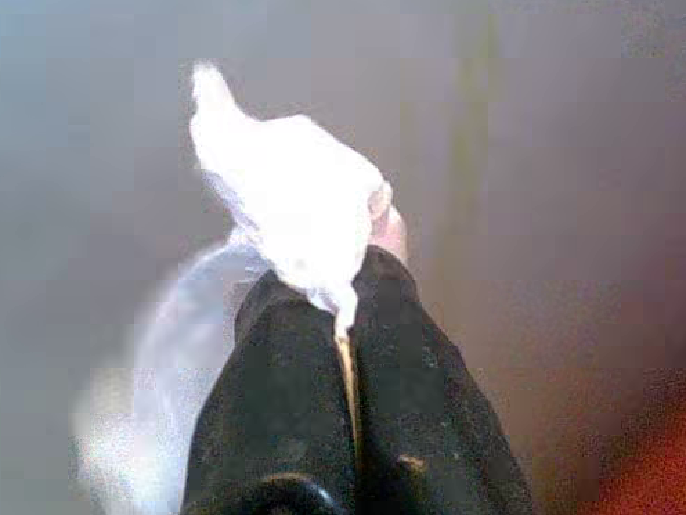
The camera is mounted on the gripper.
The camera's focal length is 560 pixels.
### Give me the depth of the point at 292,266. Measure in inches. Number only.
3.0

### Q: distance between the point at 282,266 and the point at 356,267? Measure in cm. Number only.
1.1

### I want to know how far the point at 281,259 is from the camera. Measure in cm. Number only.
7.6

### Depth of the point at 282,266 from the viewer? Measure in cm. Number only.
7.6

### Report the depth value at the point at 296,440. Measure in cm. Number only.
5.6

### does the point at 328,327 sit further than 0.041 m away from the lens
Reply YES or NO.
YES

